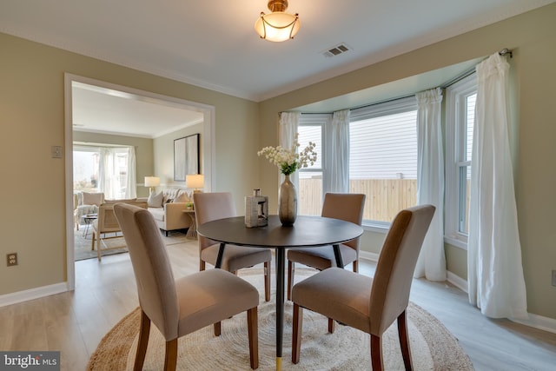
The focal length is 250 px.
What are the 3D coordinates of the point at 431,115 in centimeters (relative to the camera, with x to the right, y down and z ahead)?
(170, -77, 277)

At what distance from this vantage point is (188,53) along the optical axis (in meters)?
2.67

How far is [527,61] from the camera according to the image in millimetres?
1879

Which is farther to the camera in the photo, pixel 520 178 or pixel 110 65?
pixel 110 65

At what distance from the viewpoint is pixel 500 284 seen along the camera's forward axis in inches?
75.9

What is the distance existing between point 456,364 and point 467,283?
1.19 meters

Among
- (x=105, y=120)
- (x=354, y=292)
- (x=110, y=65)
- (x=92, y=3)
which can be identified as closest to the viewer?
(x=354, y=292)

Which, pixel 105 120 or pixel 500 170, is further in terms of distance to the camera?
pixel 105 120

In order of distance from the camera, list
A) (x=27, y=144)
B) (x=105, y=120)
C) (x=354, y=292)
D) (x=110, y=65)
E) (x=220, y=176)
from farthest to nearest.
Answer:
(x=105, y=120), (x=220, y=176), (x=110, y=65), (x=27, y=144), (x=354, y=292)

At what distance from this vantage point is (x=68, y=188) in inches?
97.9

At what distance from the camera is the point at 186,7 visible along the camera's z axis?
76.4 inches

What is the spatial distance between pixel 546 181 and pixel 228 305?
2362 mm

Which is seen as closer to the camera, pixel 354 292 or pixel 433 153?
pixel 354 292

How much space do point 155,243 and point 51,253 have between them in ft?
7.14

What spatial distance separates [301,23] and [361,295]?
2153mm

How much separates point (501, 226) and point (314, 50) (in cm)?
228

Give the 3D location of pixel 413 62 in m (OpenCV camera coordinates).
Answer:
(1.33, -1.20, 2.45)

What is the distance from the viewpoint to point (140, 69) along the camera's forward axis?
9.55ft

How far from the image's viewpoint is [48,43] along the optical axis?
2.36 metres

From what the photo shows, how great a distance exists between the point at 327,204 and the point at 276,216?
59 cm

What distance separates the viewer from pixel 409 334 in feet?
5.79

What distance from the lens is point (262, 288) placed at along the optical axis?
2504 mm

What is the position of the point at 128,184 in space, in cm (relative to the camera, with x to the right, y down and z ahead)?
(-449, -3, 750)
